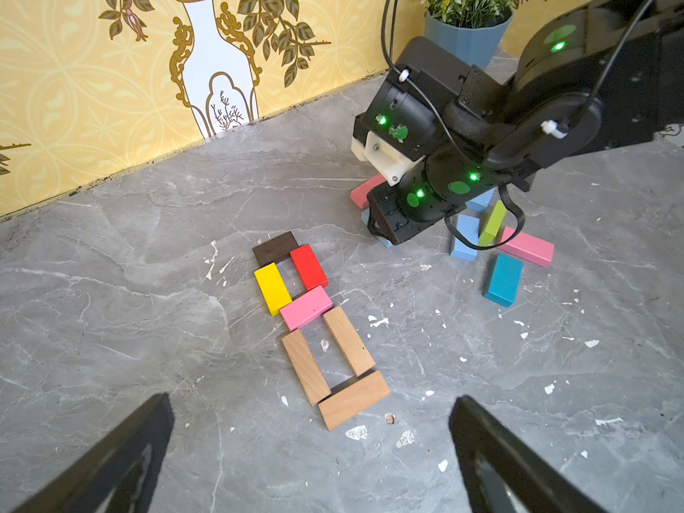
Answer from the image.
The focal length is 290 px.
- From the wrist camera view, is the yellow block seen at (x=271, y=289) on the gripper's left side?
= Yes
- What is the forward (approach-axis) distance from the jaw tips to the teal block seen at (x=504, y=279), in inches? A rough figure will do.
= 9
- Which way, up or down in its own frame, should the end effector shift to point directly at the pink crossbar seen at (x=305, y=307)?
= down
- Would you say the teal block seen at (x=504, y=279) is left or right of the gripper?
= right
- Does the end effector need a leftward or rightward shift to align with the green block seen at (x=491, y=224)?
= right
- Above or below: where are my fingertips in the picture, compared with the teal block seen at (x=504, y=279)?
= Below
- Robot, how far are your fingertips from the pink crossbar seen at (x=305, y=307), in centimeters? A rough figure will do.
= 25
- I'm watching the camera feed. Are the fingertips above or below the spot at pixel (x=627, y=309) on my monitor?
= Below
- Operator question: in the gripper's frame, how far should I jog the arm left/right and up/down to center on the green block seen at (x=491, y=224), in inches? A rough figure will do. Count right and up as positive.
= [10, -2]
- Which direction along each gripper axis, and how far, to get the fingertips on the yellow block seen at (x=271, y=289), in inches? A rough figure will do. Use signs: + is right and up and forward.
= [-2, -5, 10]
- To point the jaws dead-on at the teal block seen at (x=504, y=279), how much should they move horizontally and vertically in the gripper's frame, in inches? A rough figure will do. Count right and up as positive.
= [10, -4]
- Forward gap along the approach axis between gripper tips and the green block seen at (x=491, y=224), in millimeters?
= 285
